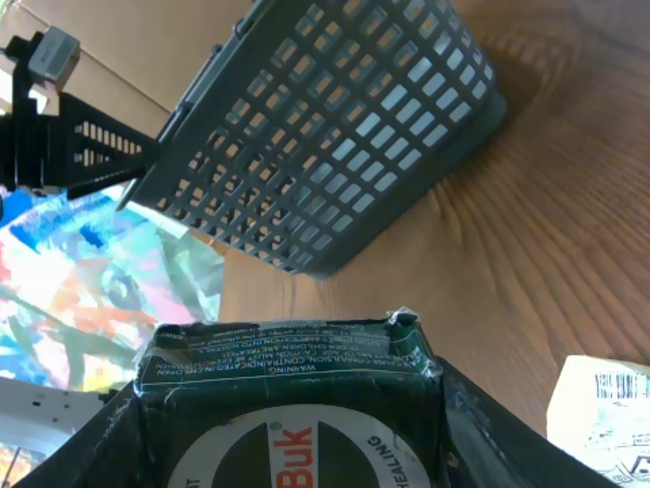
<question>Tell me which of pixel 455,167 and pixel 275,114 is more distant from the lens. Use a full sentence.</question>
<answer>In this photo, of pixel 455,167 and pixel 275,114, the more distant one is pixel 455,167.</answer>
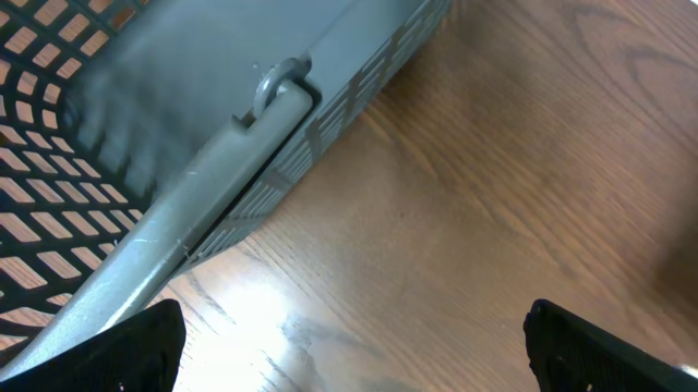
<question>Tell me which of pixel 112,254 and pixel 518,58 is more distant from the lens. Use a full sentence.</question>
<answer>In this photo, of pixel 112,254 and pixel 518,58, the more distant one is pixel 518,58.</answer>
